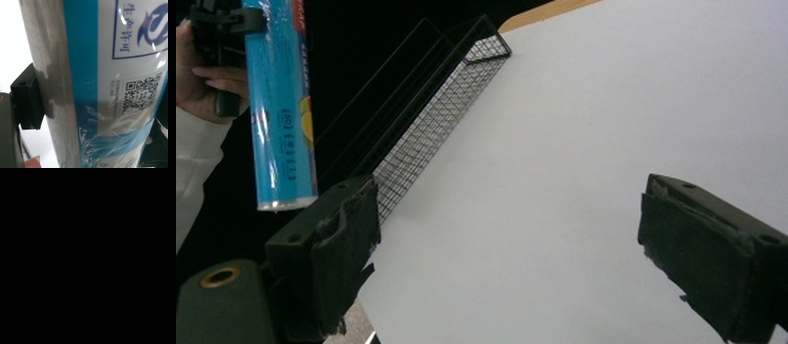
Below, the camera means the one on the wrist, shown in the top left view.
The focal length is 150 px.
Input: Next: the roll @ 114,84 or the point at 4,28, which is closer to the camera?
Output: the roll @ 114,84
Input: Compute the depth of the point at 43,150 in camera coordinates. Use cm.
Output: 29.3 centimetres
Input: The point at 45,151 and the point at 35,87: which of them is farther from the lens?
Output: the point at 45,151
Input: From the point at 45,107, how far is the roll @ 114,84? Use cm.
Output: 4.4 centimetres
